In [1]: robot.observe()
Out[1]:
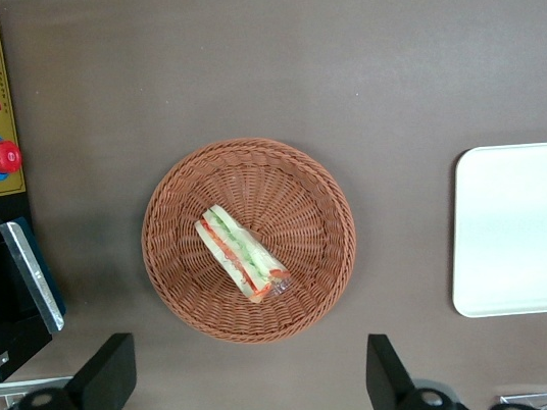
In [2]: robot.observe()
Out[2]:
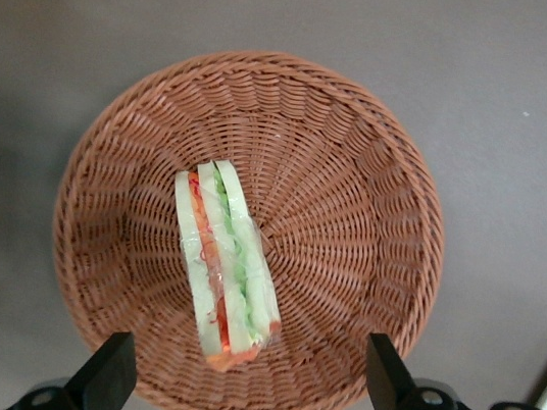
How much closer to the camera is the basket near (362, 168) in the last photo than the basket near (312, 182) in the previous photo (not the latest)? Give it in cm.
22.0 cm.

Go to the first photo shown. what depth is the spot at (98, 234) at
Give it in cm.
60.0 cm.

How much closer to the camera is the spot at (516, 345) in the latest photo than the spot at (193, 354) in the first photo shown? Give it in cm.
28.2 cm.

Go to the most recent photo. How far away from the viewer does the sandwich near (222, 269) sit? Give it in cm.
25.7 cm.

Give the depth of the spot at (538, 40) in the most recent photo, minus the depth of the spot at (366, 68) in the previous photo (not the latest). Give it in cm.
-23.0 cm.

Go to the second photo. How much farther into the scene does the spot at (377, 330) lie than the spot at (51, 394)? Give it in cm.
21.0 cm.

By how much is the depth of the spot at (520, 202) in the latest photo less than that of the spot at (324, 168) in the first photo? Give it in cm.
23.9 cm.

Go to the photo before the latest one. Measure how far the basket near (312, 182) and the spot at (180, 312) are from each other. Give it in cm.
26.3 cm.

